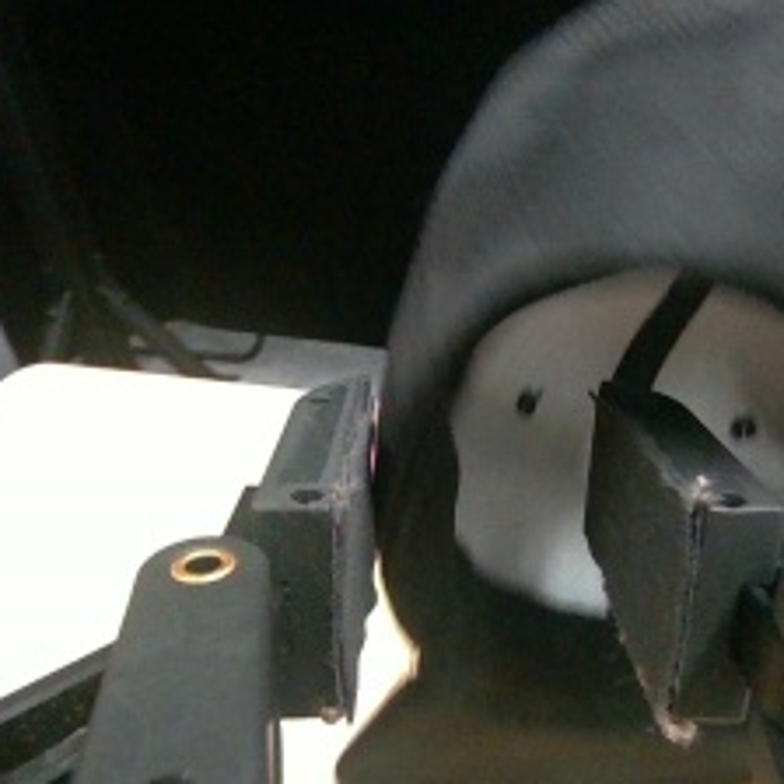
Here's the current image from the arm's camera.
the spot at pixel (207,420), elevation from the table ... 0 mm
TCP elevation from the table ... 228 mm
